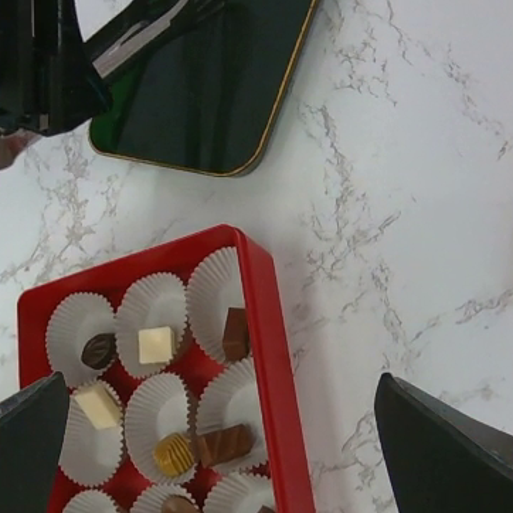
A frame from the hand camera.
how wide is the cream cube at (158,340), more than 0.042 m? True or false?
false
